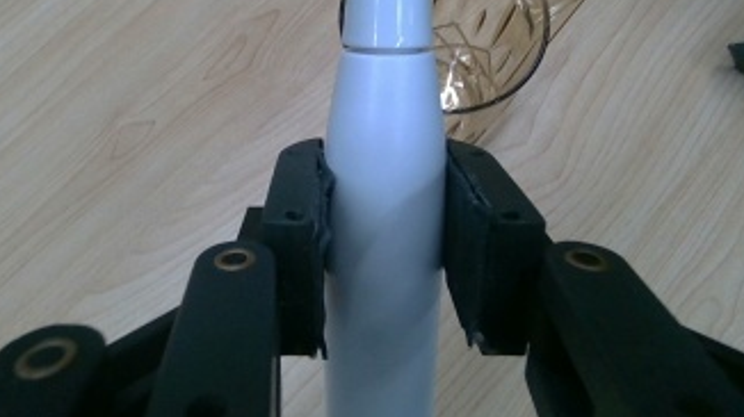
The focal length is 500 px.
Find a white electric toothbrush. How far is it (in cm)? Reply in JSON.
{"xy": [386, 133], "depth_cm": 8.8}
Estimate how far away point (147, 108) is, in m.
0.29
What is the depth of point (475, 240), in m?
0.08
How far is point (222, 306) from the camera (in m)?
0.06
